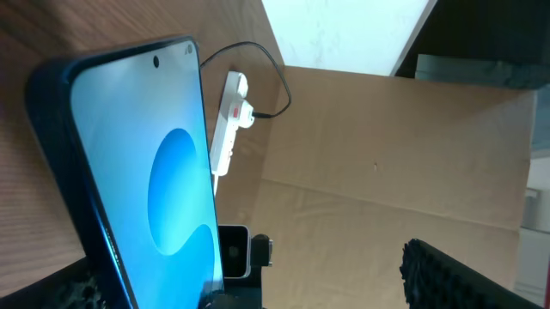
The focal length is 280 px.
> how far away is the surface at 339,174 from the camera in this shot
92.8 centimetres.
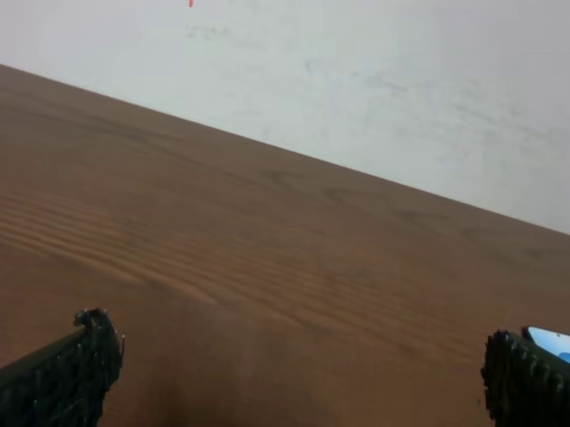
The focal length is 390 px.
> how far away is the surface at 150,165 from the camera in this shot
46.7 centimetres.
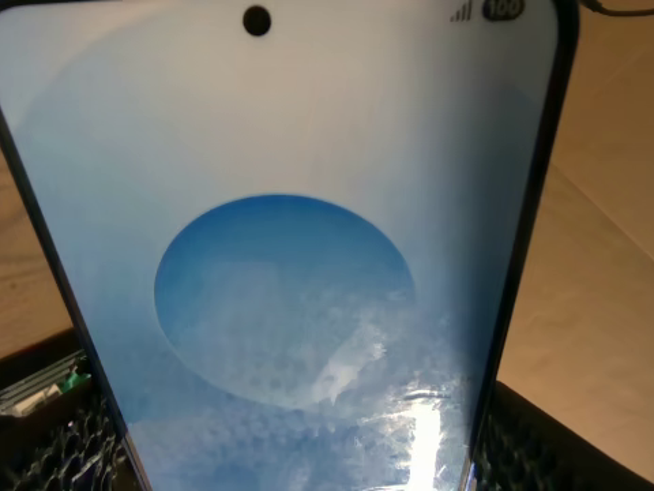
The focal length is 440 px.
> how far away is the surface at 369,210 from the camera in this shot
7.1 centimetres.
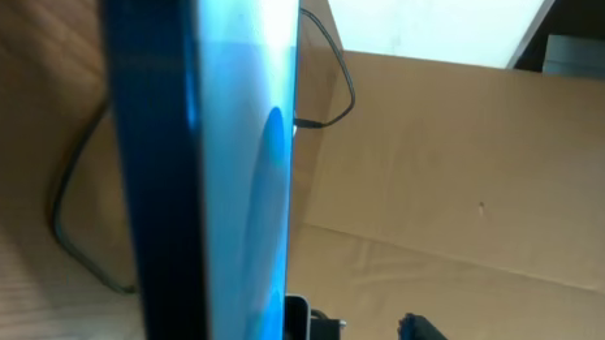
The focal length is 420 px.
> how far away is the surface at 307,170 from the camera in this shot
91.6 centimetres.
